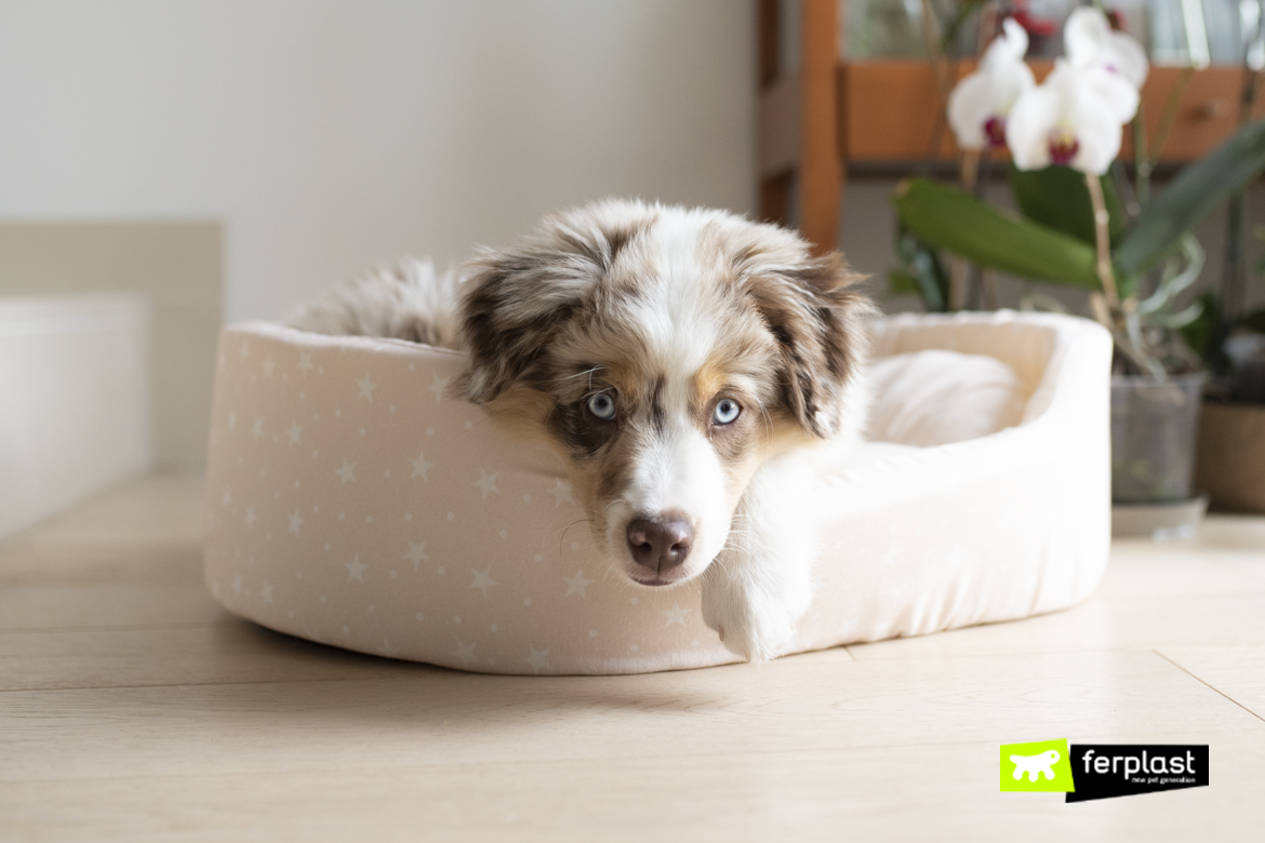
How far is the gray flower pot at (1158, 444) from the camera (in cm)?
287.5
